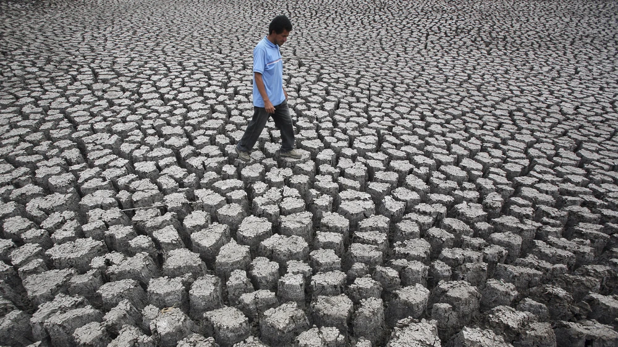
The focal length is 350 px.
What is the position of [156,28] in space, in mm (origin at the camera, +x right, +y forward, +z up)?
(-3315, 7605, 3167)

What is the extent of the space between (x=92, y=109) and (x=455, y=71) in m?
5.12

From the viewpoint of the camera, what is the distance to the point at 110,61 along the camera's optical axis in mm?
5445

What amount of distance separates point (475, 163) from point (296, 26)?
20.4 ft

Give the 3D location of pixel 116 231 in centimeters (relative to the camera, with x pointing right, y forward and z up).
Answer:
(-129, 235, -39)

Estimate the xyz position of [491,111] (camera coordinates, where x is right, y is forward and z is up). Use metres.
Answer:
(2.25, 4.31, 0.77)

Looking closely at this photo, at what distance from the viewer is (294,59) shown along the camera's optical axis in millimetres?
5902

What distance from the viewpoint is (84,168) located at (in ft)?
9.93

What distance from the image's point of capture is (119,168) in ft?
9.91

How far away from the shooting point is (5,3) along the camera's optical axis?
912 cm

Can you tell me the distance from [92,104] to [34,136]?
843 millimetres

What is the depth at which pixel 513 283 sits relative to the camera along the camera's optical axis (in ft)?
7.12

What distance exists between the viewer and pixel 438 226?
2605 mm

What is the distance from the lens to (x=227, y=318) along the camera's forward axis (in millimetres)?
1829

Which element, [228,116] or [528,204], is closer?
[528,204]

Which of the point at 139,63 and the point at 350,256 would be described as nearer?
the point at 350,256

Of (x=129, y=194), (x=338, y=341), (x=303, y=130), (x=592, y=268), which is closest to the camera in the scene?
(x=338, y=341)

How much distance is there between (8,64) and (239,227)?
513cm

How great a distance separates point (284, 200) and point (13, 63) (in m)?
5.19

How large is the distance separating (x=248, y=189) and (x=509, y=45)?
6589mm

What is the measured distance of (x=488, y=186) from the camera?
2957mm

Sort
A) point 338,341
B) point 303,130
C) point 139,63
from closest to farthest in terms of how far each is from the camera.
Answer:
point 338,341 < point 303,130 < point 139,63

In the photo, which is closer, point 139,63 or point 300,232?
point 300,232
